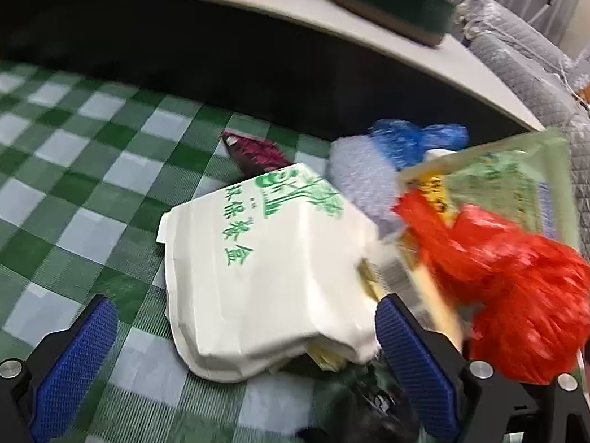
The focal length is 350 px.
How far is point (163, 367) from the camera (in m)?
0.142
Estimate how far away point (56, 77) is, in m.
0.281
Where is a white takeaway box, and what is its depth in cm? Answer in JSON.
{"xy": [270, 262], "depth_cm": 14.0}
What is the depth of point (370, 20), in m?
0.295
